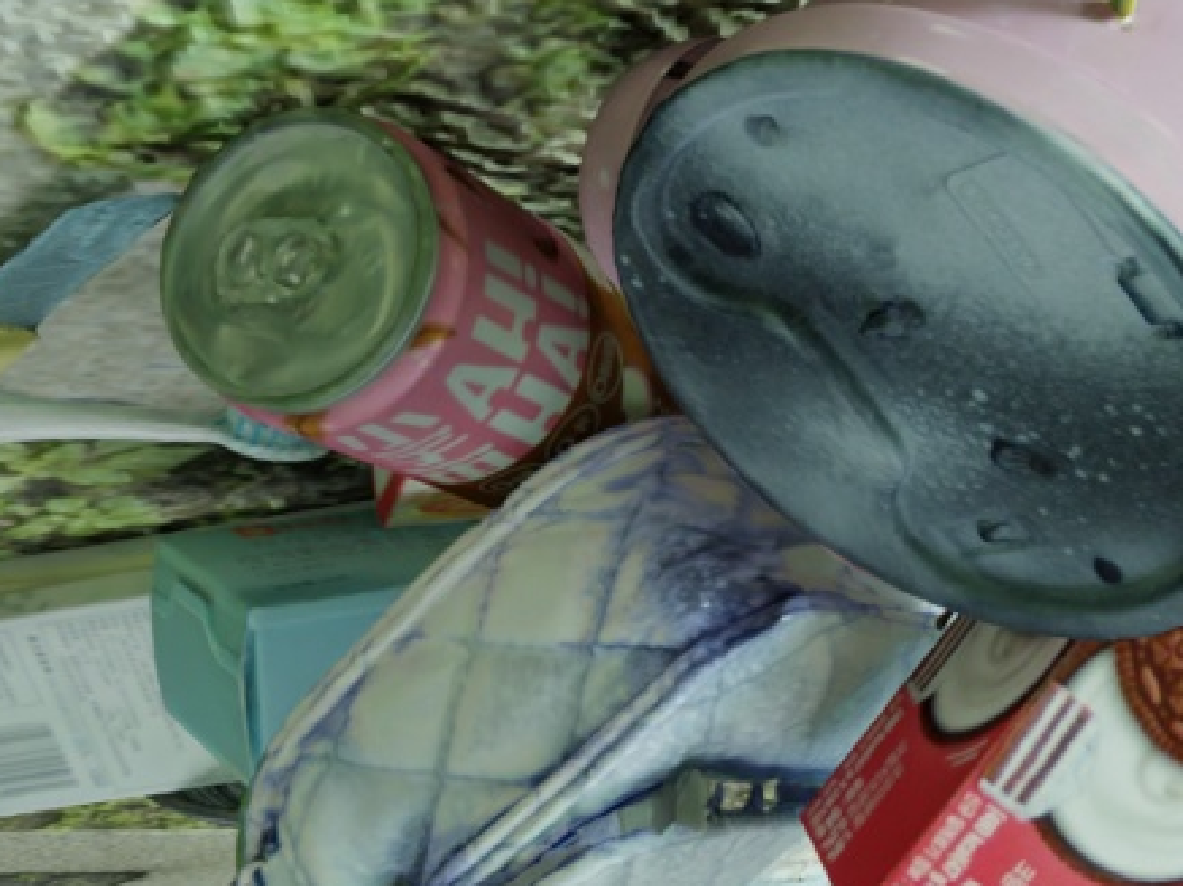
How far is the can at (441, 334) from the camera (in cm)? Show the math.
Endpoints: (212, 158), (621, 424)
Actual span ≈ 9.7 cm
Span in the image = √((621 − 212)² + (424 − 158)²) = 488 px
Focal length ≈ 2480 px
Distance = focal length × actual span ÷ span in the image = 2480 × 9.7 ÷ 488 = 49.3 cm
